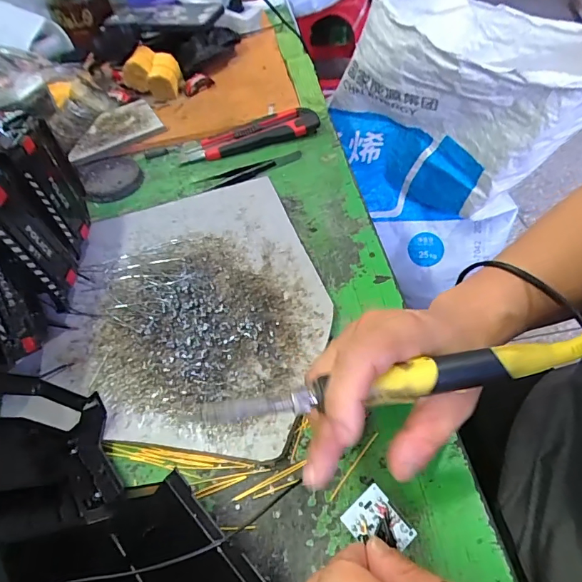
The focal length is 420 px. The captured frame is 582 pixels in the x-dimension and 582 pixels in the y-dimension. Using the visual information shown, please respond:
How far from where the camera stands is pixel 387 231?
38.43 inches

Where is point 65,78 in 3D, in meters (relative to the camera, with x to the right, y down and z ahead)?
(-0.296, -0.280, 0.559)

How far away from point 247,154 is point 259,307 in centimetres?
22.7

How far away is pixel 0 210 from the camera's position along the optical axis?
281 mm

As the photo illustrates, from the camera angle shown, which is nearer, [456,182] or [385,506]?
[385,506]

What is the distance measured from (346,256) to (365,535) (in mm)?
232

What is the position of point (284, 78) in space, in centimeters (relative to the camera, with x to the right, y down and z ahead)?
(-0.9, -29.6, 59.2)

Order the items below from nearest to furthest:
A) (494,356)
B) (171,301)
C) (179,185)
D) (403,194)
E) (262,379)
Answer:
(494,356) < (262,379) < (171,301) < (179,185) < (403,194)

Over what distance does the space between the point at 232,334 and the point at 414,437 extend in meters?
0.164

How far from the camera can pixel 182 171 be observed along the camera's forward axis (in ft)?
1.602

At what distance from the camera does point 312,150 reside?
1.612 feet

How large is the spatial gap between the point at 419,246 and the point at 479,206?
0.664 ft

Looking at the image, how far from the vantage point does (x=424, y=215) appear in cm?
96.8

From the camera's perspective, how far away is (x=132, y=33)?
1.926 ft

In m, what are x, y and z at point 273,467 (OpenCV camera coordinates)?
(-0.011, 0.115, 0.276)

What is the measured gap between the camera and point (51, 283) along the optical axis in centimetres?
32.0

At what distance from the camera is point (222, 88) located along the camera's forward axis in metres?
0.583

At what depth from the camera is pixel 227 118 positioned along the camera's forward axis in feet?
1.787

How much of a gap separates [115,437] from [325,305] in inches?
7.00

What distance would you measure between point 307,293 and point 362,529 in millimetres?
181

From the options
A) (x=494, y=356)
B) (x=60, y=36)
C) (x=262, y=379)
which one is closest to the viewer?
(x=494, y=356)

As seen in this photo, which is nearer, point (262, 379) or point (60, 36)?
point (262, 379)

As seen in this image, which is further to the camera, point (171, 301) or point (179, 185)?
point (179, 185)
